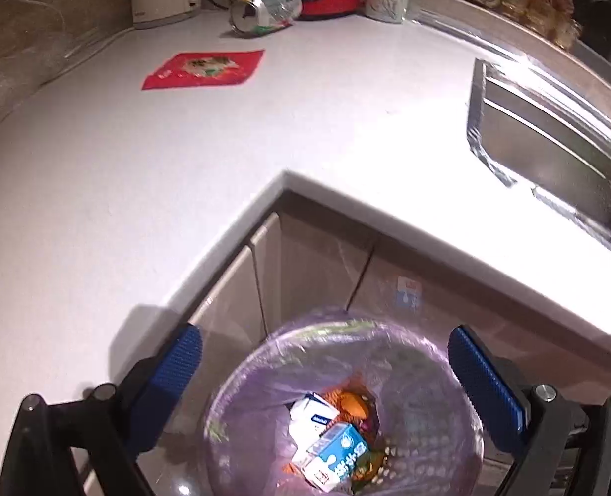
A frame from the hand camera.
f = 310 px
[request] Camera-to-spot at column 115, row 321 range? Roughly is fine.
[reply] 13 centimetres
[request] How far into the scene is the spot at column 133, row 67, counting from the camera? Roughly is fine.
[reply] 30 centimetres
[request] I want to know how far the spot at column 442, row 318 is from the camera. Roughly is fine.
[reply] 24 centimetres
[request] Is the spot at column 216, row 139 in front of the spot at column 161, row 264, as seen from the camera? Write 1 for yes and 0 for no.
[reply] 0
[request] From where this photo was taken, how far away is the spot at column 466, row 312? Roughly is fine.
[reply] 22 centimetres
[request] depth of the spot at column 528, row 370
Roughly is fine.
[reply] 23 centimetres
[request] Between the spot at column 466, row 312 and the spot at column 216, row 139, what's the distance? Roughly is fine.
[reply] 23 centimetres
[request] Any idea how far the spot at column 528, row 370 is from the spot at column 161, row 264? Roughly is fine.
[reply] 33 centimetres
